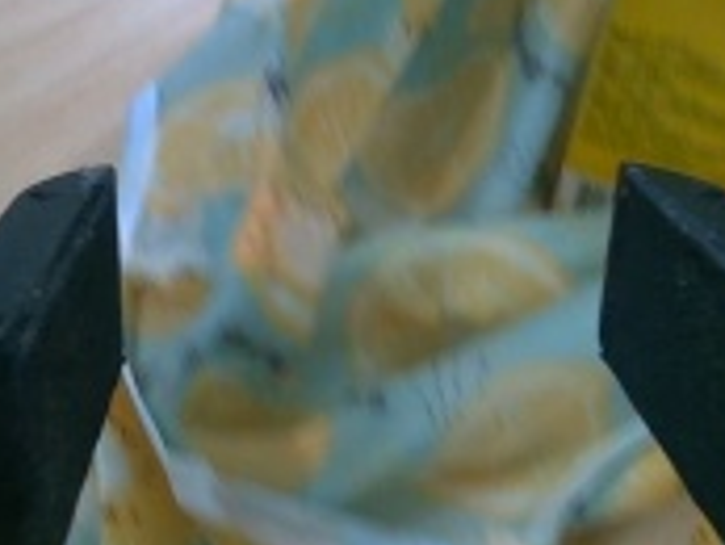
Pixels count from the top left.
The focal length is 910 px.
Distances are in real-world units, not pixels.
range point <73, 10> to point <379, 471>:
20 centimetres.
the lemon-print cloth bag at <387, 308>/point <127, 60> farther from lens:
Point <127, 60>.
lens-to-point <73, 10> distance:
28 centimetres.
